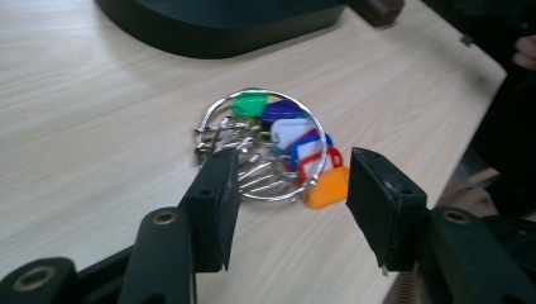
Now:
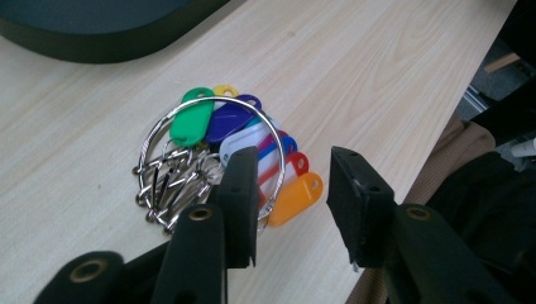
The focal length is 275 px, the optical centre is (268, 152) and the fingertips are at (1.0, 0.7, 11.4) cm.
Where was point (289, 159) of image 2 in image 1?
[328, 151]
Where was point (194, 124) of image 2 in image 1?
[253, 103]
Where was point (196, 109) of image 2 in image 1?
[254, 96]
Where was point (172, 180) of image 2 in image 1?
[228, 142]
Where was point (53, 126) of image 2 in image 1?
[134, 85]
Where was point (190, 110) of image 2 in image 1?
[249, 96]
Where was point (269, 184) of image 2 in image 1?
[312, 166]
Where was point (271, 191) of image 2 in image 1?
[313, 173]
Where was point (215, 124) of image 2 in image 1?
[269, 109]
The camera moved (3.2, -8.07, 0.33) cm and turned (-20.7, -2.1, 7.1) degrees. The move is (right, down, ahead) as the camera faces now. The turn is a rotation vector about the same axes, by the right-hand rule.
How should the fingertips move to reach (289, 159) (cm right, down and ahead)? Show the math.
Same point in image 1: (328, 151)
Lens distortion: small
Without the rotation = (328, 151) rotated by (20.7, 2.1, -7.1) degrees = (337, 38)
Shift in y = 38 - 159 = -121 px
Pixels from centre = 38 - 152 = -114 px
Depth = (focal length * move down - pixels from centre * move ahead) / shift = (275 * (-8.07) - (-114) * 0.33) / (-121) = (-2219.25 - (-37.62)) / (-121) = -2181.63 / (-121) = 18.0 cm
Right of the camera = (x - centre x) * depth / focal length = (289 - 268) * 18.0 / 275 = 1.4 cm
Down from the camera = (y - centre y) * depth / focal length = (159 - 152) * 18.0 / 275 = 0.5 cm
From the fingertips = (right, down, depth) - fingertips = (1.4, 0.5, 18.0) - (1.0, 0.7, 11.4) = (0.4, -0.2, 6.6) cm
Would the fingertips close on that exact spot? no
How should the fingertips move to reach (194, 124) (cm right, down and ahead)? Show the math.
Same point in image 1: (253, 103)
Lens distortion: small
Without the rotation = (253, 103) rotated by (20.7, 2.1, -7.1) degrees = (248, -9)
Shift in y = -9 - 124 = -133 px
Pixels from centre = -9 - 152 = -161 px
Depth = (focal length * move down - pixels from centre * move ahead) / shift = (275 * (-8.07) - (-161) * 0.33) / (-133) = (-2219.25 - (-53.13)) / (-133) = -2166.12 / (-133) = 16.3 cm
Right of the camera = (x - centre x) * depth / focal length = (194 - 268) * 16.3 / 275 = -4.4 cm
Down from the camera = (y - centre y) * depth / focal length = (124 - 152) * 16.3 / 275 = -1.7 cm
From the fingertips = (right, down, depth) - fingertips = (-4.4, -1.7, 16.3) - (1.0, 0.7, 11.4) = (-5.4, -2.4, 4.9) cm
Would the fingertips close on that exact spot? no
